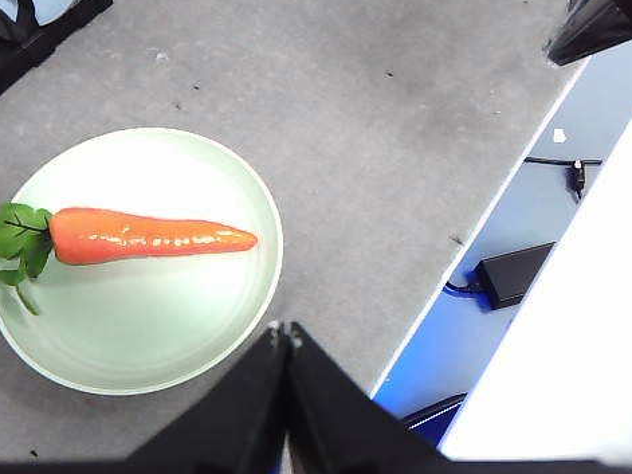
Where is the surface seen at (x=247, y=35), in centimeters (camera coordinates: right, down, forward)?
(-6.1, -17.9, 53.5)

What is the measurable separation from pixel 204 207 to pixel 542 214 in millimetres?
1029

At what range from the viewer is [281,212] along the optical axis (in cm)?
46.3

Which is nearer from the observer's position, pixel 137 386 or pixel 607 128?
pixel 137 386

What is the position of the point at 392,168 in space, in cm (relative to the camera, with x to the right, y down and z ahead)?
(6.0, -5.4, 48.2)

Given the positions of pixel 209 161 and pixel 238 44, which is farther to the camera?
pixel 238 44

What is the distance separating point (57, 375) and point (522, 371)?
0.300 meters

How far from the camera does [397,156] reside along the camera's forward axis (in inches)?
19.19

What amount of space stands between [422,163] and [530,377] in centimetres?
17.8

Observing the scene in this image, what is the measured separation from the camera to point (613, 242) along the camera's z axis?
1.481ft

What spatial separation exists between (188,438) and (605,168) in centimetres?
47.3

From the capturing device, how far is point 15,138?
0.481 metres

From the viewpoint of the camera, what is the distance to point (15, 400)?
1.291 feet

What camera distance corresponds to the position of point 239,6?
55.1 centimetres

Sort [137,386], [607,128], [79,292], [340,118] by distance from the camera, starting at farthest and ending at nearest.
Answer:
[607,128], [340,118], [79,292], [137,386]

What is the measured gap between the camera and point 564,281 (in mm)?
436

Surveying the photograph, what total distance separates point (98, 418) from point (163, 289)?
0.308 feet

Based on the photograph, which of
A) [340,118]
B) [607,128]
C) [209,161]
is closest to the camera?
[209,161]

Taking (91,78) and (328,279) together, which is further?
(91,78)

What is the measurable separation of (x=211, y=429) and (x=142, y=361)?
34.3cm

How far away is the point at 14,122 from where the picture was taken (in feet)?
1.599

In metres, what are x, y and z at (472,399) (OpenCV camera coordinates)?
(0.099, 0.103, 0.395)

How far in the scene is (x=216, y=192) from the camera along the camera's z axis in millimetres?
459
